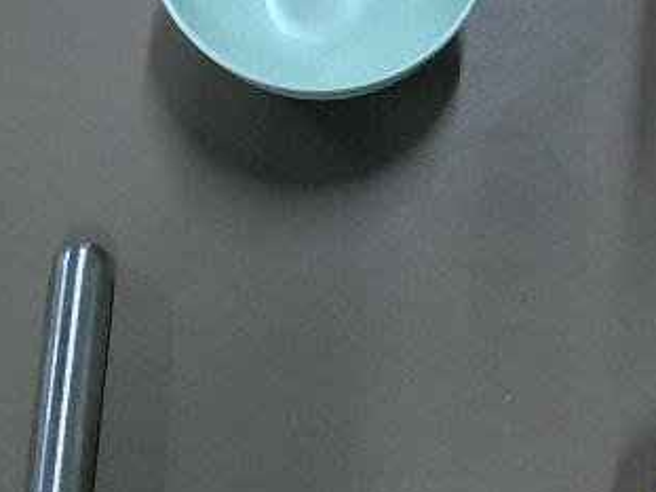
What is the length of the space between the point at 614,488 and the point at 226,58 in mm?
231

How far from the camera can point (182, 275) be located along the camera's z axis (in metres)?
0.410

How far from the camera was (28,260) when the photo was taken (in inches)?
16.29

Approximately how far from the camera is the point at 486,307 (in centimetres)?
40.4

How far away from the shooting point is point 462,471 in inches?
15.44

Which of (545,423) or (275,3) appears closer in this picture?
(545,423)

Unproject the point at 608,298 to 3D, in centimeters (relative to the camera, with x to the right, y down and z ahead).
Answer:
(11.7, 2.2, 40.2)

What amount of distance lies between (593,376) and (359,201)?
0.397ft

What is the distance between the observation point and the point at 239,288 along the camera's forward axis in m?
0.408

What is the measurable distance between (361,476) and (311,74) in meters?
0.166

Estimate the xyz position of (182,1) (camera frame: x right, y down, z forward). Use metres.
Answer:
(-0.057, -0.096, 0.382)

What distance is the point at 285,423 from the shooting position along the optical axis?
0.398 meters

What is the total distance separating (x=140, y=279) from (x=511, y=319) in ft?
0.509

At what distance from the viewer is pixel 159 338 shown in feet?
1.330

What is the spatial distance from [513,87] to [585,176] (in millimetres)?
49

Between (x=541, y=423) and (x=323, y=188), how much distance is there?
13.2 cm

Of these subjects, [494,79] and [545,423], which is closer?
[545,423]

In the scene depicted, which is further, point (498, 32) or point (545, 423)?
point (498, 32)

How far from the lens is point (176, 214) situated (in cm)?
41.5

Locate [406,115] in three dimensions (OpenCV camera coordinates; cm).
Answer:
(3.4, -5.7, 41.9)

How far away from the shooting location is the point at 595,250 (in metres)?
0.406
